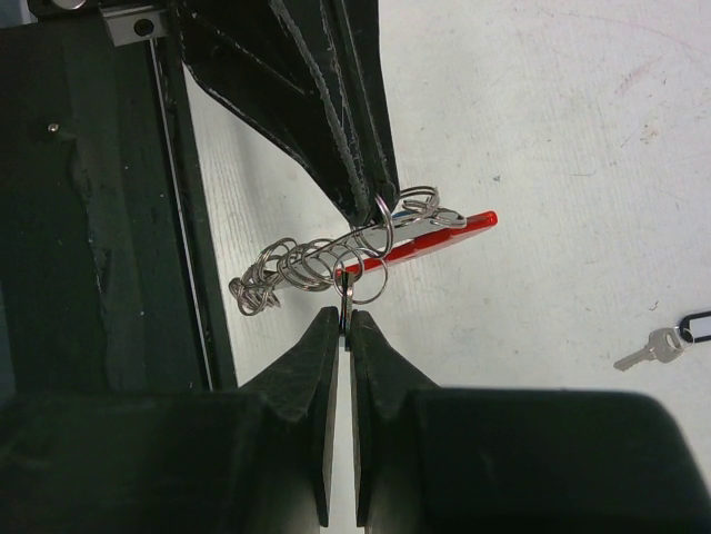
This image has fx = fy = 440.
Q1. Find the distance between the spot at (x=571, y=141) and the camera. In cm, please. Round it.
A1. 34

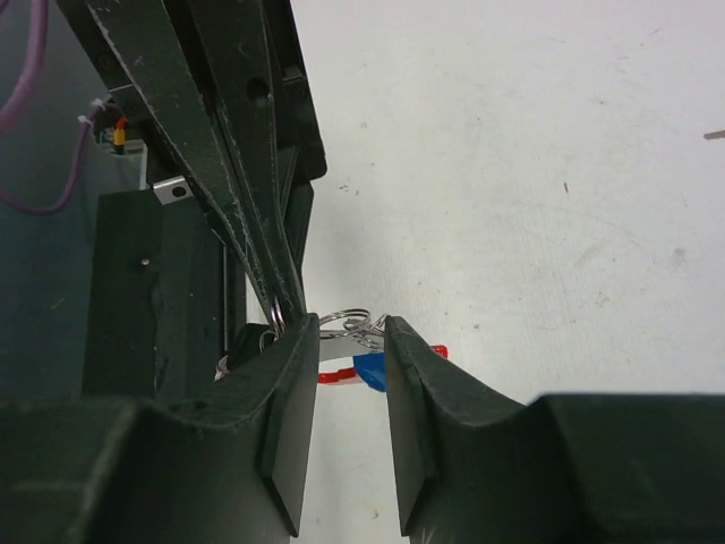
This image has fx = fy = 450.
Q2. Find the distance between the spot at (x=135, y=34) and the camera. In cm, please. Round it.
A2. 13

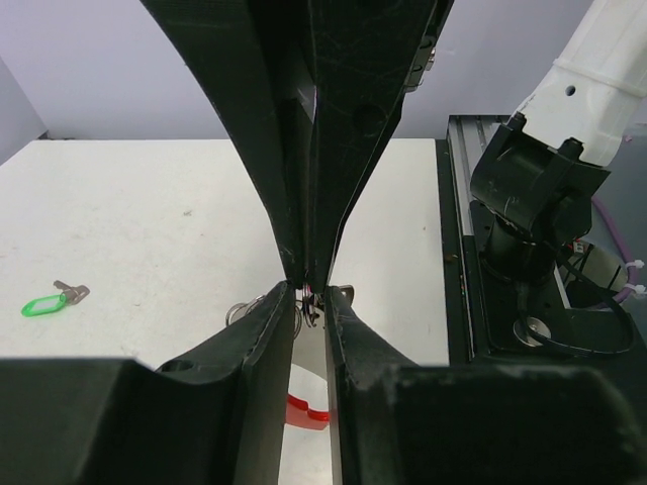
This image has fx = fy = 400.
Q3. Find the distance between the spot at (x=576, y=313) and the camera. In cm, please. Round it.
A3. 36

